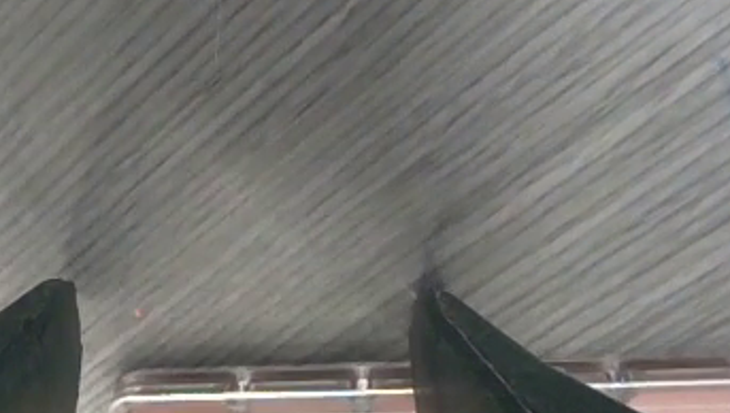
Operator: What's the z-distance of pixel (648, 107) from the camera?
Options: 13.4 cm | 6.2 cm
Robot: 13.4 cm
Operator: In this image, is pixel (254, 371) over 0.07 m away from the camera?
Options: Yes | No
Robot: Yes
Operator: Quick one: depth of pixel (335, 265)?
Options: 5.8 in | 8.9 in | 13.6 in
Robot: 5.8 in
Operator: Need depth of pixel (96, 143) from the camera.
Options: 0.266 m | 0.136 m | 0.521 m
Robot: 0.136 m
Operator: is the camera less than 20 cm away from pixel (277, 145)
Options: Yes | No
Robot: Yes
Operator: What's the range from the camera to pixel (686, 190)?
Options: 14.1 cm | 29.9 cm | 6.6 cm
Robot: 14.1 cm
